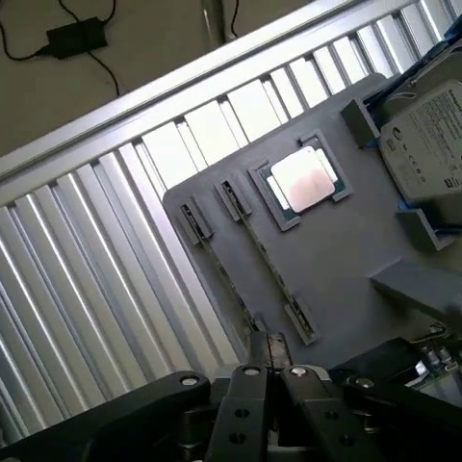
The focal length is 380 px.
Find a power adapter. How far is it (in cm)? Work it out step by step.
Position in the image: (74, 38)
Opposite edges: (45, 47), (104, 30)
Apparent size = sqrt((104 - 45)^2 + (47 - 30)^2) = 61 px
Physical size ≈ 18.8 cm
Distance = focal length * physical size / apparent size = 380 * 18.8 / 61 = 117.1 cm
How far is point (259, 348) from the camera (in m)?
0.137
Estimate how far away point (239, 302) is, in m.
0.311
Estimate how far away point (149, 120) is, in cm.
31.4
